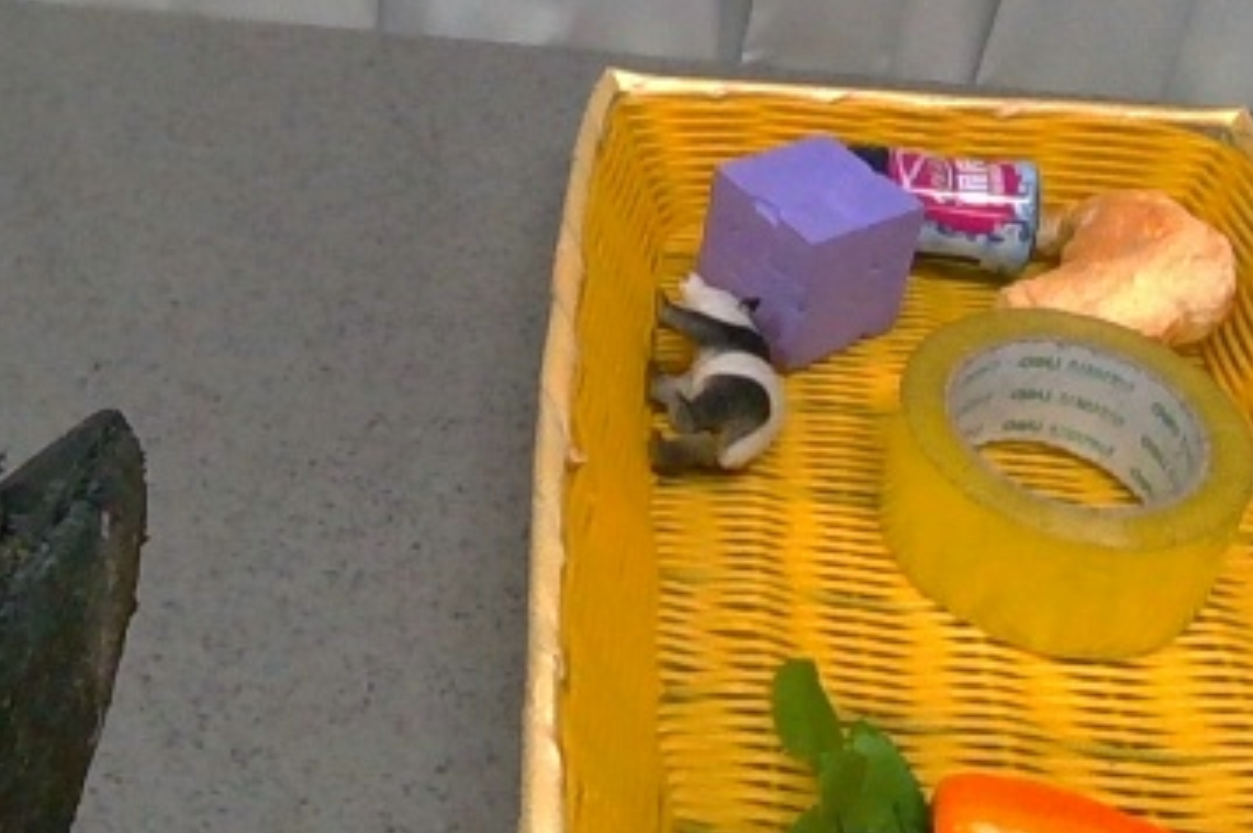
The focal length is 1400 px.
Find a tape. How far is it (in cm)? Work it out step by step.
Position in the image: (1058, 575)
Edges: (901, 415), (1223, 552)
Apparent size = sqrt((1223 - 901)^2 + (552 - 415)^2) = 350 px
Physical size ≈ 10.0 cm
Depth = focal length * physical size / apparent size = 1400 * 10.0 / 350 = 40.0 cm
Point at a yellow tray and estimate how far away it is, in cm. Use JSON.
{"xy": [677, 589], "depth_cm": 43.7}
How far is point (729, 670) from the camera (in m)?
0.412
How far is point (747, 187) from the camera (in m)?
0.522
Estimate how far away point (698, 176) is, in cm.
61.4
